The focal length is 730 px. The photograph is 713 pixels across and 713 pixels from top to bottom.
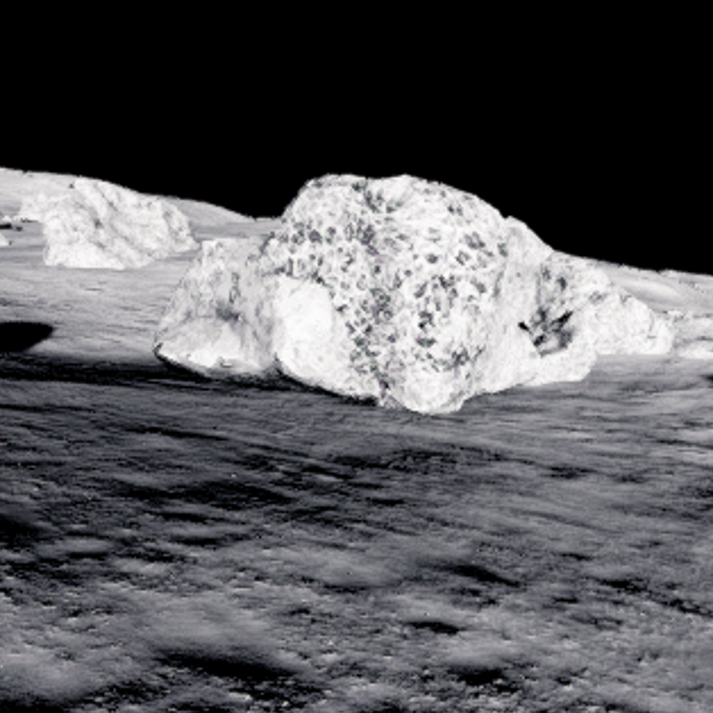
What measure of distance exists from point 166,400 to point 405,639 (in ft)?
47.4

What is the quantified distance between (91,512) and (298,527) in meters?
2.74

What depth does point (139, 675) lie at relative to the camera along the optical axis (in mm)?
5814

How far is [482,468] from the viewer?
53.1 feet

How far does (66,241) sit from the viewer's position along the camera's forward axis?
215 ft

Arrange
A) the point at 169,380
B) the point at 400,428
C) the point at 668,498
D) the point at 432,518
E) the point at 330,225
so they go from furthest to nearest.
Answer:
the point at 169,380 → the point at 330,225 → the point at 400,428 → the point at 668,498 → the point at 432,518

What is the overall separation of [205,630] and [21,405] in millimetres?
11606

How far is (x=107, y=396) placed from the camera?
65.0ft

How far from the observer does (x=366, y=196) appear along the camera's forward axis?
77.1 feet

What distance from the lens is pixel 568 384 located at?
108 feet

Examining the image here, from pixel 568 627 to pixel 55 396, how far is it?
48.3 ft

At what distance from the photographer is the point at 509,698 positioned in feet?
20.4

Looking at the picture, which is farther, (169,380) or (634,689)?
(169,380)

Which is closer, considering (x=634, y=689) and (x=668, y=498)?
(x=634, y=689)

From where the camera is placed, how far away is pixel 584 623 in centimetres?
821

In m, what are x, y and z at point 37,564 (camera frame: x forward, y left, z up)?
(7.74, 3.36, -2.22)

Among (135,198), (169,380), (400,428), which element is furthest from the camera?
(135,198)

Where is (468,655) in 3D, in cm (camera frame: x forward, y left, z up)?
(698, -114, -302)

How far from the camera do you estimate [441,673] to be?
6527mm

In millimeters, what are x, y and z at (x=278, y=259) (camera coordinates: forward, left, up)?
(24518, 2478, 3026)

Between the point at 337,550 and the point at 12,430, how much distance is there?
24.9 feet

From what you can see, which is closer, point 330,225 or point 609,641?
point 609,641

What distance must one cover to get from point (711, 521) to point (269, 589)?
10.5 metres
